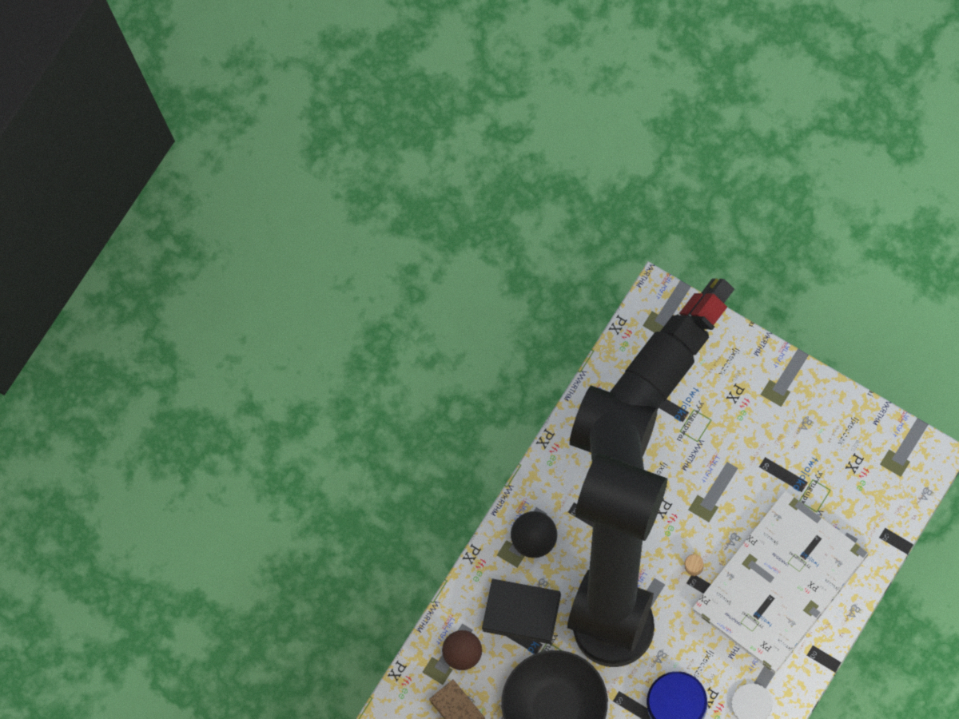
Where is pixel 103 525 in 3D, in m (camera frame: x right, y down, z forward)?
(-0.611, 0.270, 6.103)

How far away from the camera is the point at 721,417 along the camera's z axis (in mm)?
5385

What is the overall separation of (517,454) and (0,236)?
3.051 ft

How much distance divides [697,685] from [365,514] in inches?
38.55

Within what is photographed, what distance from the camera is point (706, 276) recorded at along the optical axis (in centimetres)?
613.5

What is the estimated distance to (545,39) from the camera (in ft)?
20.54

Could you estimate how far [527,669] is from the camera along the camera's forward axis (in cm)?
528.7

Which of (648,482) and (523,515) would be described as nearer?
(648,482)

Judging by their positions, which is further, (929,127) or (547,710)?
(929,127)

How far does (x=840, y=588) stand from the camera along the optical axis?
528.6cm

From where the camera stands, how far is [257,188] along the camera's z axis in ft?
20.45

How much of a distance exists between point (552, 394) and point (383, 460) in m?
0.30

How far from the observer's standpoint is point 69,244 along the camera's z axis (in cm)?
605.5

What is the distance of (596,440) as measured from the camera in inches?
196.29

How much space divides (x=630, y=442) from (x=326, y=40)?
1.55m

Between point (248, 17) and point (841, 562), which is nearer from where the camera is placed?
point (841, 562)

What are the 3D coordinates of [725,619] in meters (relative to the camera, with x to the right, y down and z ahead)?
(0.346, 0.366, 5.286)
